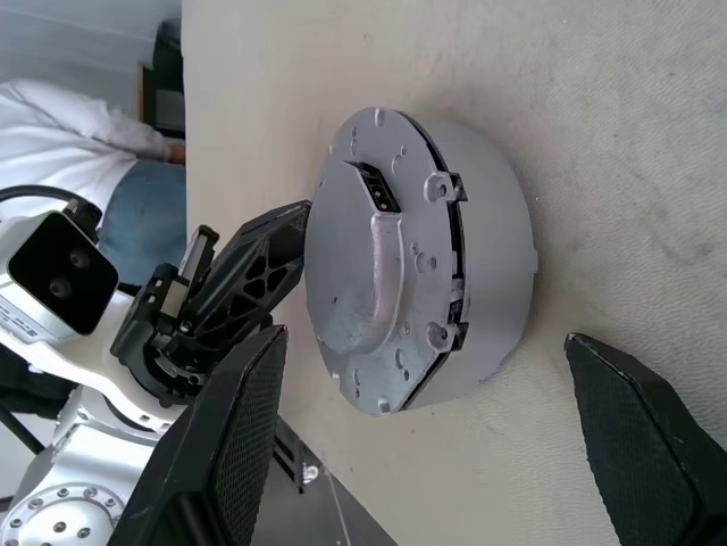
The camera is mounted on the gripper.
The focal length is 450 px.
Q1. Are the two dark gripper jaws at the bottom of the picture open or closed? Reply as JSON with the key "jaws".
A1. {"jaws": "open"}

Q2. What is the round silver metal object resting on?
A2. It is resting on a pale beige tabletop surface.

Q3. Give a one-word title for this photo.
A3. Robotics

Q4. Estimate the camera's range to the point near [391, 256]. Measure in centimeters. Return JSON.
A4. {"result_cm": 11.6}

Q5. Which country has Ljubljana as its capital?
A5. Slovenia

